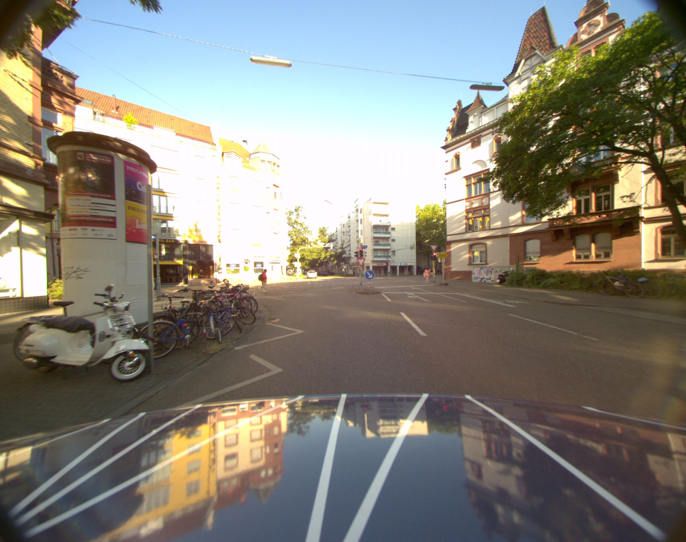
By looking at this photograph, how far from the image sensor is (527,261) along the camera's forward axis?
78.3 ft

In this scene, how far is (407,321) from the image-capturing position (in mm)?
7419

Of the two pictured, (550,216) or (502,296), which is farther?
(550,216)

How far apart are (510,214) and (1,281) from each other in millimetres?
33502

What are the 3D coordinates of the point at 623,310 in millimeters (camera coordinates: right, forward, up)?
(10412, 8973, -1373)

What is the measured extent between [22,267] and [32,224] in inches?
60.9

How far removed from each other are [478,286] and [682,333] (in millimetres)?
15102

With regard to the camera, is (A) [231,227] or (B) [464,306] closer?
(B) [464,306]

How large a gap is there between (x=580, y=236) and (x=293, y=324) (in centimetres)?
2591

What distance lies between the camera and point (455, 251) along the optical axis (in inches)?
1174

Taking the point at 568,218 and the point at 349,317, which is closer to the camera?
the point at 349,317

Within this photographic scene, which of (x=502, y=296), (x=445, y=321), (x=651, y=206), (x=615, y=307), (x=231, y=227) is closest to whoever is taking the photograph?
(x=445, y=321)

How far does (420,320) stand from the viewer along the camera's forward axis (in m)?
7.55

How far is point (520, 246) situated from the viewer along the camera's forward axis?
948 inches

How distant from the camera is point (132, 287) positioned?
16.8ft

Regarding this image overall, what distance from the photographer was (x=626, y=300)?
1080 cm

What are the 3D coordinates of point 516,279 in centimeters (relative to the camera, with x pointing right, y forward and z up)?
(1295, 1813, -42)

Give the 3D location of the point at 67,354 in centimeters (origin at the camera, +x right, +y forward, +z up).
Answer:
(-386, 337, -113)

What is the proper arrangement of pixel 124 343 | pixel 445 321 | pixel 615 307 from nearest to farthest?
pixel 124 343 → pixel 445 321 → pixel 615 307

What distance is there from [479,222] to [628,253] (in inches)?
471

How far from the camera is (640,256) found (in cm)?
1793

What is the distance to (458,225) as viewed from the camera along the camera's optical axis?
2939 centimetres

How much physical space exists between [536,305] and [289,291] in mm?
14724
